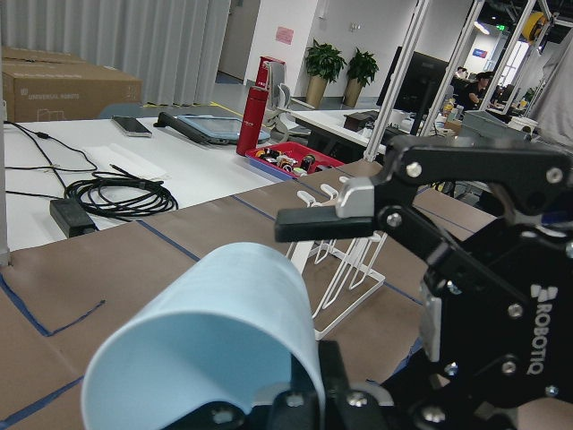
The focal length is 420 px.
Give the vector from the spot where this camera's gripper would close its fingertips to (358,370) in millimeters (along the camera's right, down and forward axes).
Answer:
(78, 141, 375)

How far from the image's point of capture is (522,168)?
14.3 centimetres

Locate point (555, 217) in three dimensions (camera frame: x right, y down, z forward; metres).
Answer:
(0.101, 0.000, 0.157)

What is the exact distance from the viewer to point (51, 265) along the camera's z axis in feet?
1.817

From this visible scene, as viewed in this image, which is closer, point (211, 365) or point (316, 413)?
point (316, 413)

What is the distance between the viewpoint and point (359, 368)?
0.539m

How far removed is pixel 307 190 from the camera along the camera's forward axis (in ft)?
3.461

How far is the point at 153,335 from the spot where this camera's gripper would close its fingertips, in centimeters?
6.6

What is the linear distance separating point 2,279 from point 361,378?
18.03 inches

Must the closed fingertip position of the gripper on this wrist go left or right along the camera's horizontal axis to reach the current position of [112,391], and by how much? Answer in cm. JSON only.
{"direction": "left", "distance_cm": 7.1}

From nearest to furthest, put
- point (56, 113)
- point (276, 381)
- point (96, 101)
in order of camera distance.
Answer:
point (276, 381), point (56, 113), point (96, 101)

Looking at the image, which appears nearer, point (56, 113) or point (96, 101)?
point (56, 113)

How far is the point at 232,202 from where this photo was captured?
0.876 metres

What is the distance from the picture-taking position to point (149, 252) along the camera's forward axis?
25.26 inches

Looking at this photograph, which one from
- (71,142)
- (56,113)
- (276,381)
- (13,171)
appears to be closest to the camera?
(276,381)

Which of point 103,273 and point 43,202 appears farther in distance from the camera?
point 43,202

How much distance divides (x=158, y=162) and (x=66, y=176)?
0.261 metres

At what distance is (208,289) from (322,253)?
0.654 m

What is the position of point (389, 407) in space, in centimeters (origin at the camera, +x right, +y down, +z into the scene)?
(2.8, 5.4, 11.8)

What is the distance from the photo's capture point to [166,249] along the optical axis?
0.662m

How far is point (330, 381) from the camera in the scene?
12.8 centimetres

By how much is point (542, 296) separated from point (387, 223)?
0.218 ft

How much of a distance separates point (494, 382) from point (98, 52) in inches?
161.23

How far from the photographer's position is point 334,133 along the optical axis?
2.125 m

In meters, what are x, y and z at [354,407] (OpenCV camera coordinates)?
(0.018, 0.051, 0.110)

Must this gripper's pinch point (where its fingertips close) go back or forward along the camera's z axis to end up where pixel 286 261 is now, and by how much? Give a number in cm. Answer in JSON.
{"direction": "forward", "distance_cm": 3.5}
